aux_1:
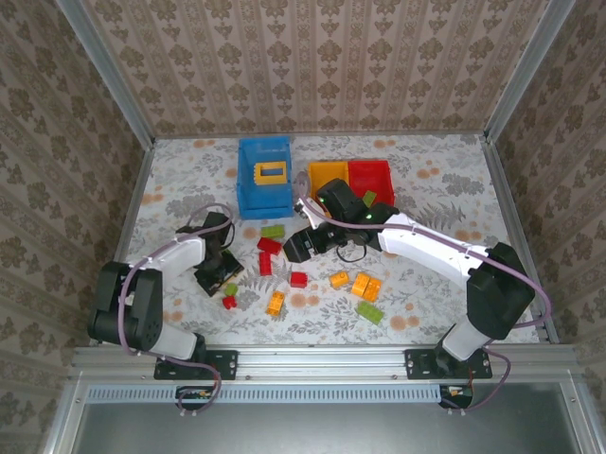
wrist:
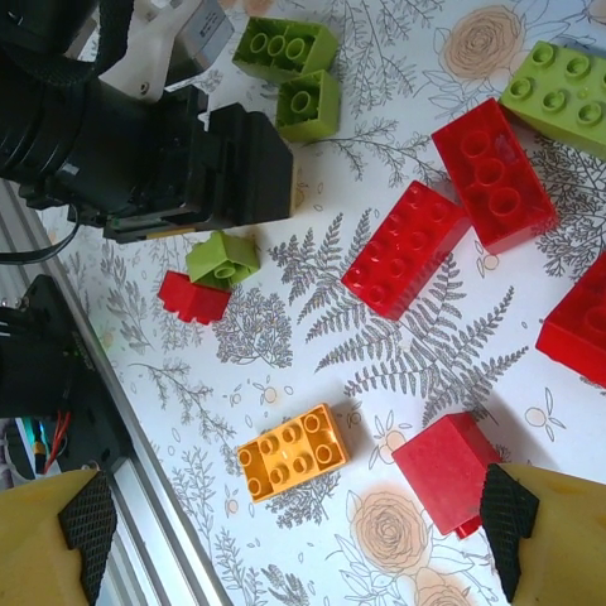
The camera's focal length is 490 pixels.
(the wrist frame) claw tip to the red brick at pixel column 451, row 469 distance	0.129 m
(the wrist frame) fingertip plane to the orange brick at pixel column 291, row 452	0.132 m
